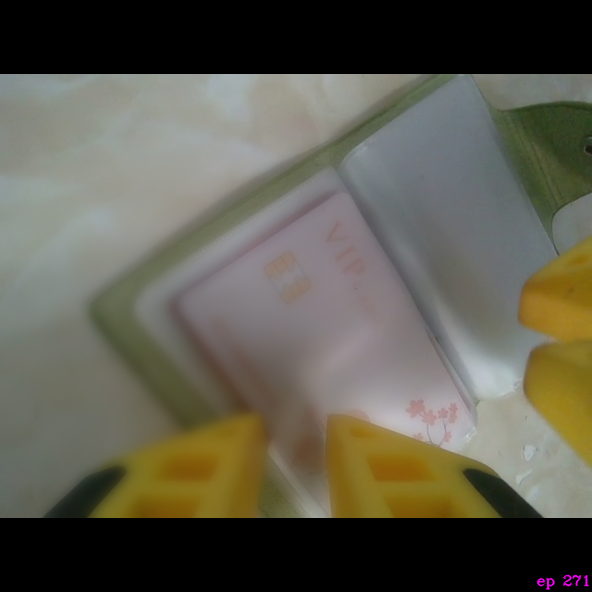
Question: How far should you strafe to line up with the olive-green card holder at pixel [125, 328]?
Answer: Left: 4.0 cm

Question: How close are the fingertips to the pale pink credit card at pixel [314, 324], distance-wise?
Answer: 2.8 cm

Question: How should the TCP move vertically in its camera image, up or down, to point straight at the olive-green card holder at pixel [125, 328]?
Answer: Up

